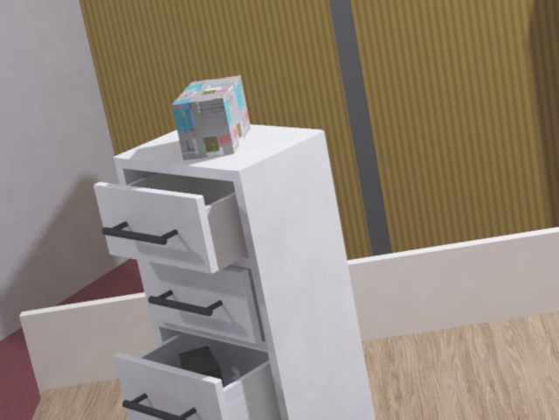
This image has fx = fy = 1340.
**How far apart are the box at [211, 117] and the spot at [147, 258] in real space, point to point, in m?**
0.21 m

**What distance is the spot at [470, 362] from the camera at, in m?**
2.23 m

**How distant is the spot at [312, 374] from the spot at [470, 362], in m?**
0.46 m

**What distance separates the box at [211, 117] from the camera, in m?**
1.79 m

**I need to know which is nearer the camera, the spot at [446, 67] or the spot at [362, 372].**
the spot at [362, 372]

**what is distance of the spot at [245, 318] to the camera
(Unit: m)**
1.80 m

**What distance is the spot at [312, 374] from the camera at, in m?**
1.86 m

